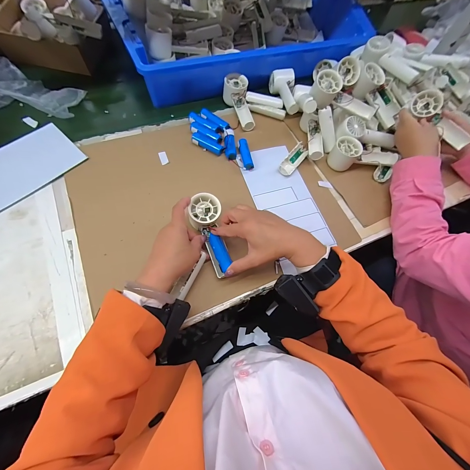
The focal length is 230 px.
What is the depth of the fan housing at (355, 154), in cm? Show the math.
Opposite edges: (334, 144), (392, 166)
Actual span ≈ 14.1 cm
Span in pixels = sqrt((392 - 334)^2 + (166 - 144)^2) = 62 px
Depth = focal length * actual span / span in pixels = 230 * 14.1 / 62 = 52.3 cm
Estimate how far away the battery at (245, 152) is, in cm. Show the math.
Opposite edges: (241, 138), (250, 170)
Actual span ≈ 7.3 cm
Span in pixels = sqrt((250 - 241)^2 + (170 - 138)^2) = 33 px
Depth = focal length * actual span / span in pixels = 230 * 7.3 / 33 = 50.9 cm
